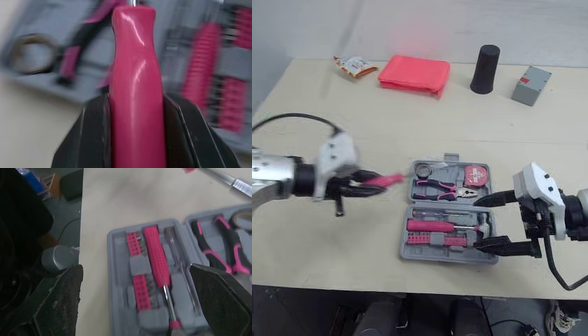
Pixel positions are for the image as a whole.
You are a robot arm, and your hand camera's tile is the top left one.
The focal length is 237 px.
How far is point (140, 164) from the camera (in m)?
0.07
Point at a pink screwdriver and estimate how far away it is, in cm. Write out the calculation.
Pixel: (138, 119)
Opposite edges: (110, 104), (163, 103)
Span in the image = √((163 − 110)² + (104 − 103)²) = 53 px
Real span ≈ 1.9 cm
Distance = focal length × real span ÷ span in the image = 237 × 1.9 ÷ 53 = 8.5 cm
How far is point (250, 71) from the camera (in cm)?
21.7
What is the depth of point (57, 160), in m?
0.06
